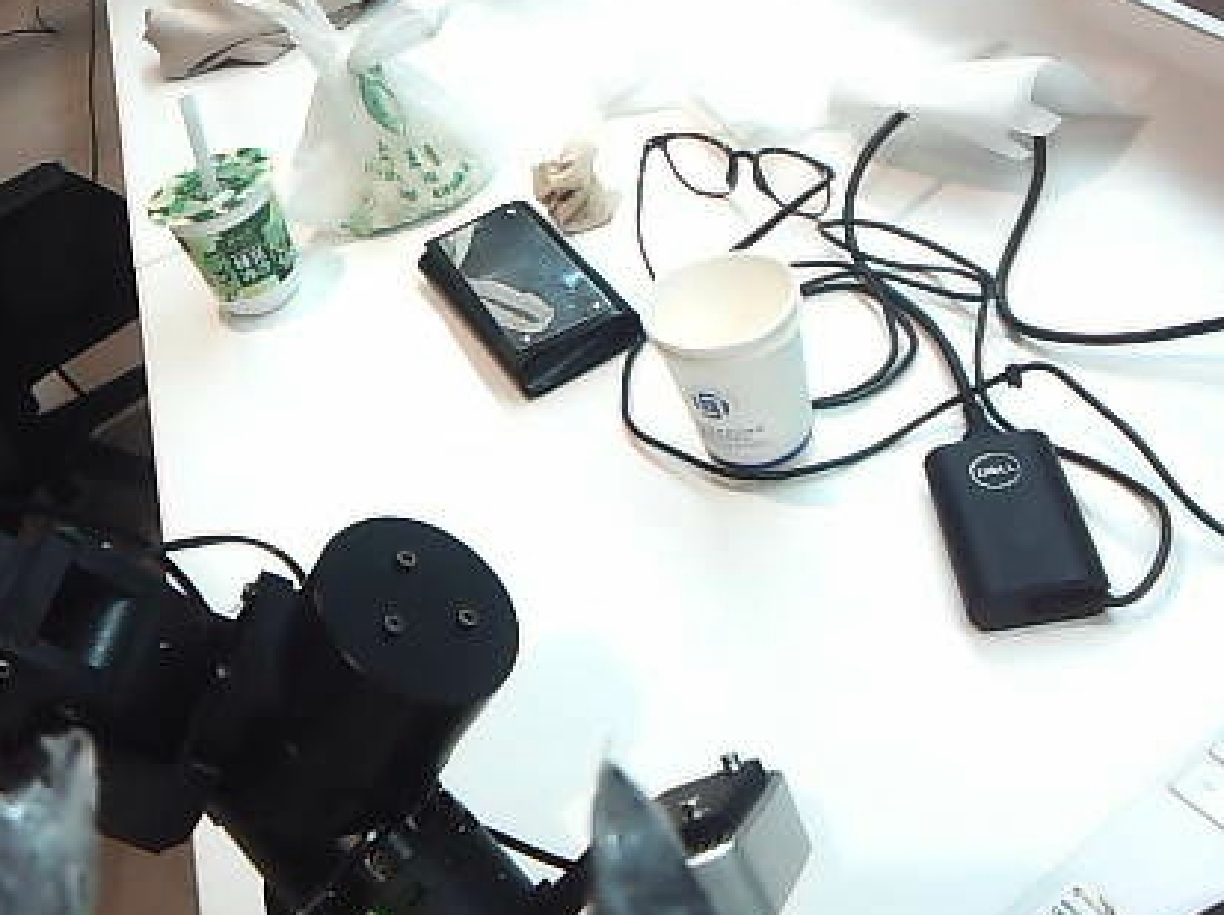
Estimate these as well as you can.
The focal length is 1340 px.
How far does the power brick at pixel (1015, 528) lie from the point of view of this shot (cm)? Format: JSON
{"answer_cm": 56}
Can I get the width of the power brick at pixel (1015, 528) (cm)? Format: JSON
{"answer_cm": 5}
